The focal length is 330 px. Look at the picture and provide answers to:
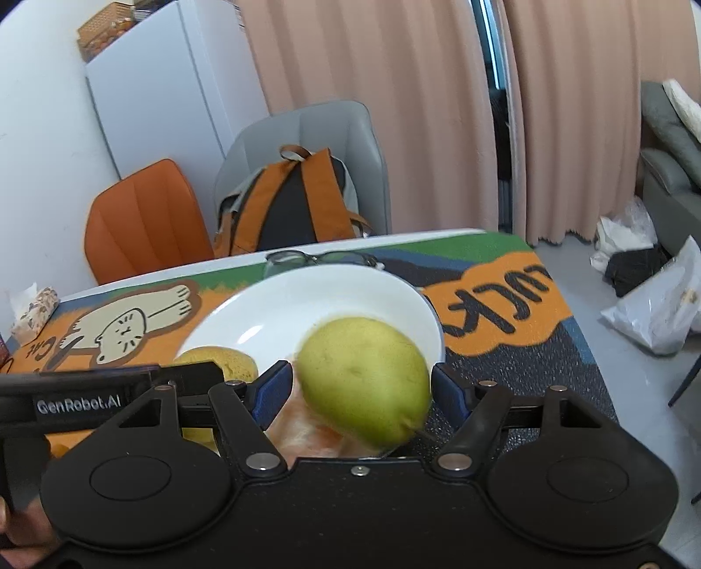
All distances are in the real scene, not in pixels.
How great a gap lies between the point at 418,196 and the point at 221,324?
131.8 cm

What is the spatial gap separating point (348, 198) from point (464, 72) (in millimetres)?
972

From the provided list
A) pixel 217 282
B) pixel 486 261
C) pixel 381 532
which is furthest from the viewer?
pixel 217 282

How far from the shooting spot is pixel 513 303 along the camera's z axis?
0.260 metres

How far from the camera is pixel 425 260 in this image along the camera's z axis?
1.114ft

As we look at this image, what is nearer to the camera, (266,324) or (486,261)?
(266,324)

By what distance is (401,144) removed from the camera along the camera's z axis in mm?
1314

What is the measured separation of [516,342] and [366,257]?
0.191m

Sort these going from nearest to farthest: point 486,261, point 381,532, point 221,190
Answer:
1. point 381,532
2. point 486,261
3. point 221,190

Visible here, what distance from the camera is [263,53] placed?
1099 millimetres

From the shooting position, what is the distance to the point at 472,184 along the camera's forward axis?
138.8 centimetres

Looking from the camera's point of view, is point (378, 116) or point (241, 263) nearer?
point (241, 263)

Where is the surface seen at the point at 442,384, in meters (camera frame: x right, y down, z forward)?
(0.030, 0.034, 0.112)

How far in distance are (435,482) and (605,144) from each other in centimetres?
176.0

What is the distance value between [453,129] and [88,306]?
4.628ft

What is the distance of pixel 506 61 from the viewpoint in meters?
0.999

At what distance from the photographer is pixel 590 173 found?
123.3 centimetres

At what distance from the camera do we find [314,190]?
0.624m

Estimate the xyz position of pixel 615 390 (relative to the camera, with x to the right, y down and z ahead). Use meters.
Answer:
(0.854, 0.339, 0.805)

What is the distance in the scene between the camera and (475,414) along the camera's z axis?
0.076m

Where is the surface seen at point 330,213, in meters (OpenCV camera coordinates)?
(-0.056, -0.143, 0.608)

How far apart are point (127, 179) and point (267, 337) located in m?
1.083
